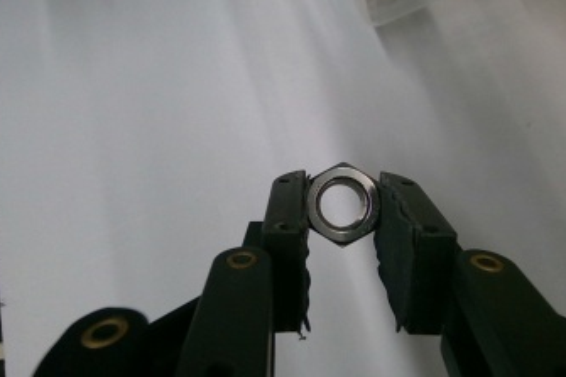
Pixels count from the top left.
- How wide should I open the fingers to get around the shiny steel hex nut seen at (343, 174)? Answer in centimetres. Round it.
= 2
- Estimate the camera's range to the shiny steel hex nut seen at (343, 174). Answer in centimetres. Round it.
= 11
